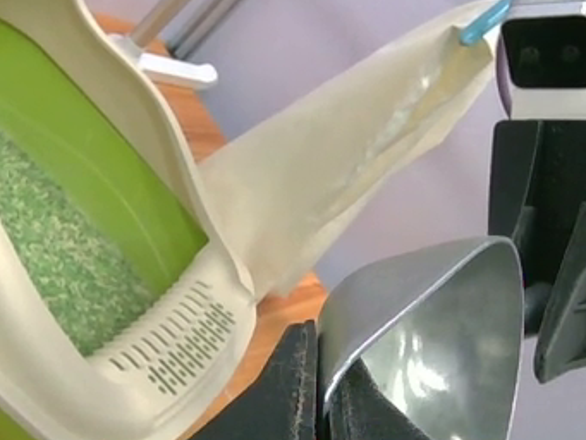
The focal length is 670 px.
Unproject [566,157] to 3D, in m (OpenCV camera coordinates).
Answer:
(0.121, -0.028, 0.294)

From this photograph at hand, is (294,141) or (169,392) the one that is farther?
(294,141)

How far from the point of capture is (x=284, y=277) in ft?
1.988

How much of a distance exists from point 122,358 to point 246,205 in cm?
19.0

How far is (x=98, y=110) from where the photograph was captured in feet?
1.970

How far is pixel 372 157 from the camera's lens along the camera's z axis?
1.731 ft

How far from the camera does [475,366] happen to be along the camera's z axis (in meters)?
0.198

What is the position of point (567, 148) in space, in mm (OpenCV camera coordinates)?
(122, -32, 295)

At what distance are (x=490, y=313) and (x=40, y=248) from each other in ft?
1.454

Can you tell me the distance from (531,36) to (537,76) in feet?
0.061

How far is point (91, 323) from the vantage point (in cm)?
53.8

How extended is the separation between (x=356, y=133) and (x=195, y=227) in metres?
0.168

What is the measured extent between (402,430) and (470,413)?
0.394 feet

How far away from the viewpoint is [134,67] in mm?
555

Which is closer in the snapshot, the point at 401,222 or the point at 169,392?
the point at 169,392

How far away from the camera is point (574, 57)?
297mm

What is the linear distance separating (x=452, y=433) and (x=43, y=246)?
0.437 m

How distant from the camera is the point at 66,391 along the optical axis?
14.49 inches

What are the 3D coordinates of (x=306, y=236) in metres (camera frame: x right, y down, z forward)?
(0.012, 0.014, 0.561)

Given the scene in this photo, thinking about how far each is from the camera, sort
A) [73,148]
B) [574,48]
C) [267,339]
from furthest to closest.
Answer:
[267,339] → [73,148] → [574,48]

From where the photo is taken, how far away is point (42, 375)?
36.4 centimetres

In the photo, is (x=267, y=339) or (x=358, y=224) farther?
(x=358, y=224)

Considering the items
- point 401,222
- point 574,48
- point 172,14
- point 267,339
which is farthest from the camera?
point 401,222
